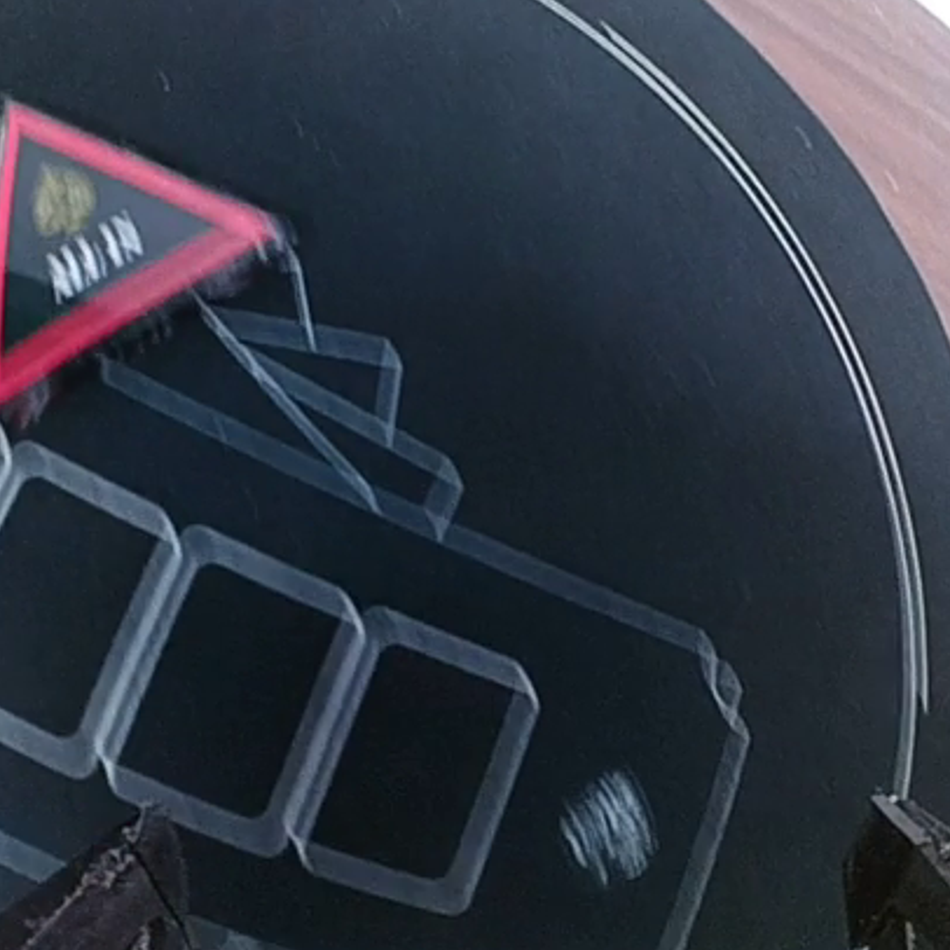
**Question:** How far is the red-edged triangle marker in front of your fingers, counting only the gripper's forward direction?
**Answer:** approximately 7.0 cm

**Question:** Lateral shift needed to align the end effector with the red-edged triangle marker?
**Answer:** 7.5 cm left

